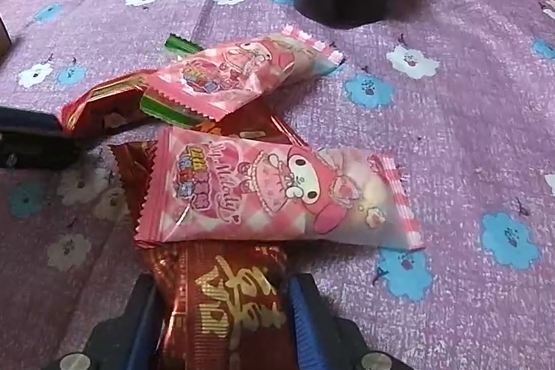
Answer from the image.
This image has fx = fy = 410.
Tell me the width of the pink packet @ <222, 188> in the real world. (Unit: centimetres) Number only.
3.1

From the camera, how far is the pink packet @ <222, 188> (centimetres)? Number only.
12.0

